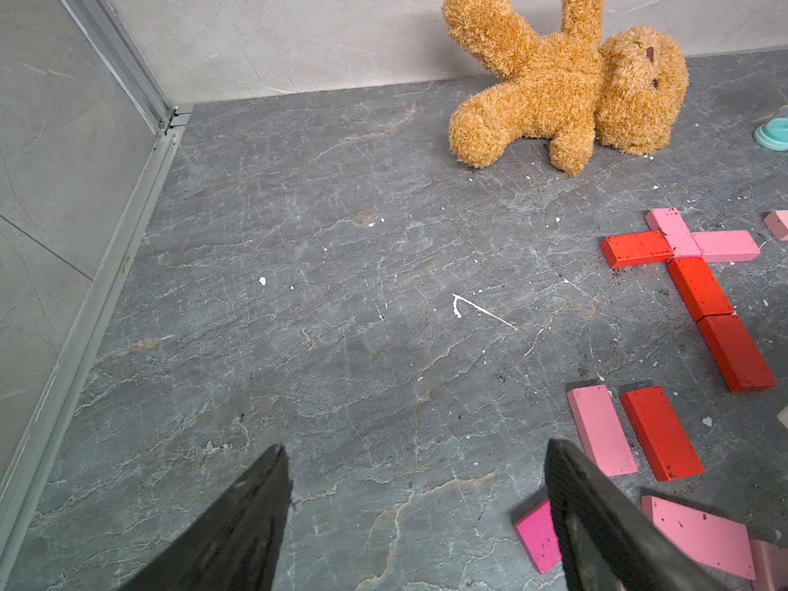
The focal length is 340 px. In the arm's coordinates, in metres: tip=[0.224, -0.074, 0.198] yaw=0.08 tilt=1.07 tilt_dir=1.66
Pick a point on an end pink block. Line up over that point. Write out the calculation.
End pink block: at (536, 531)
Where the gripper would land: (424, 500)
Error right in the picture ≈ 0.076 m
Error up in the picture ≈ -0.017 m
Picture right, in the arm's axes = (cos(yaw), sin(yaw)) = (cos(0.08), sin(0.08)) = (0.997, 0.080)
Picture up, in the arm's axes = (-sin(yaw), cos(yaw)) = (-0.080, 0.997)
Move = error right · picture right + error up · picture up = 0.076 · (0.997, 0.080) + (-0.017) · (-0.080, 0.997) = (0.077, -0.011) m
Target = tip + move = (0.224, -0.074) + (0.077, -0.011) = (0.301, -0.085) m
Length of the move = √(0.077² + (-0.011)²) = 0.078 m
Lined up before moving (within 0.02 m)? 0.078 ≥ 0.02, so no
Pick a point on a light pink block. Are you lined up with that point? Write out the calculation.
Light pink block: at (589, 400)
Where the gripper would land: (424, 500)
Error right in the picture ≈ 0.134 m
Error up in the picture ≈ 0.064 m
Picture right, in the arm's axes = (cos(yaw), sin(yaw)) = (cos(0.08), sin(0.08)) = (0.997, 0.080)
Picture up, in the arm's axes = (-sin(yaw), cos(yaw)) = (-0.080, 0.997)
Move = error right · picture right + error up · picture up = 0.134 · (0.997, 0.080) + 0.064 · (-0.080, 0.997) = (0.128, 0.075) m
Target = tip + move = (0.224, -0.074) + (0.128, 0.075) = (0.352, 0.001) m
Length of the move = √(0.128² + 0.075²) = 0.148 m
Lined up (within 0.02 m)? 0.148 ≥ 0.02, so no
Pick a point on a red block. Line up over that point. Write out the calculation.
Red block: at (674, 461)
Where the gripper would land: (424, 500)
Error right in the picture ≈ 0.183 m
Error up in the picture ≈ 0.022 m
Picture right, in the arm's axes = (cos(yaw), sin(yaw)) = (cos(0.08), sin(0.08)) = (0.997, 0.080)
Picture up, in the arm's axes = (-sin(yaw), cos(yaw)) = (-0.080, 0.997)
Move = error right · picture right + error up · picture up = 0.183 · (0.997, 0.080) + 0.022 · (-0.080, 0.997) = (0.181, 0.037) m
Target = tip + move = (0.224, -0.074) + (0.181, 0.037) = (0.405, -0.037) m
Length of the move = √(0.181² + 0.037²) = 0.185 m
Lined up before moving (within 0.02 m)? 0.185 ≥ 0.02, so no
